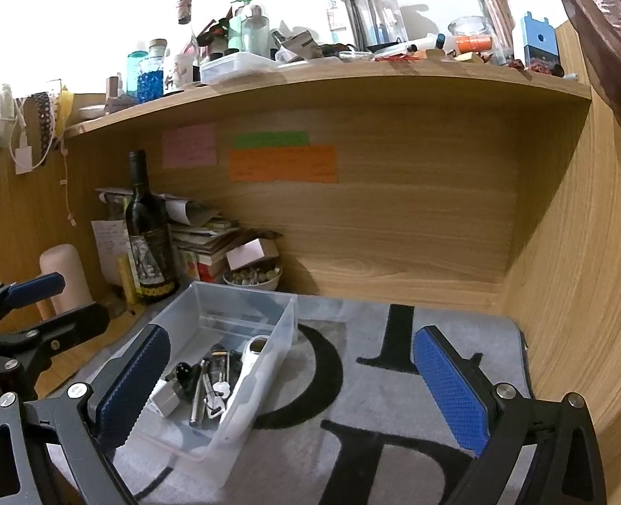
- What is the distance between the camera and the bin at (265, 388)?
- 31.0 cm from the camera.
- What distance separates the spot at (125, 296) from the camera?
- About 53.1 cm from the camera.
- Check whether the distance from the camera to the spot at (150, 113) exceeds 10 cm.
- yes
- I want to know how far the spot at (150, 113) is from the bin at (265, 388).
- Just about 37.6 cm.
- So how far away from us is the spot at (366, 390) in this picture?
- Maybe 31.9 cm.
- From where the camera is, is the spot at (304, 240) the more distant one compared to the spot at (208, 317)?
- yes
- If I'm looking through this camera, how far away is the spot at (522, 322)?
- The camera is 34.2 cm from the spot at (522, 322).
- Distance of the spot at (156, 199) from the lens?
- Its depth is about 42.7 cm.
